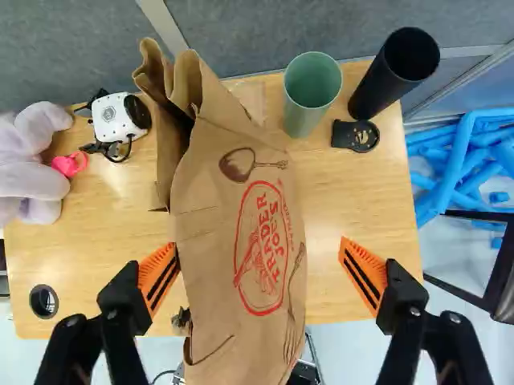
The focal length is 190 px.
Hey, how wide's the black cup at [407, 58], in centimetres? 7 cm wide.
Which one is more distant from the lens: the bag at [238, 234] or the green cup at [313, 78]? The green cup is more distant.
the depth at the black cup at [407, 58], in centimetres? Depth: 32 cm.
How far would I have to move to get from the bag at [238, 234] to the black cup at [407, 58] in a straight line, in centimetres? About 41 cm, straight-line.
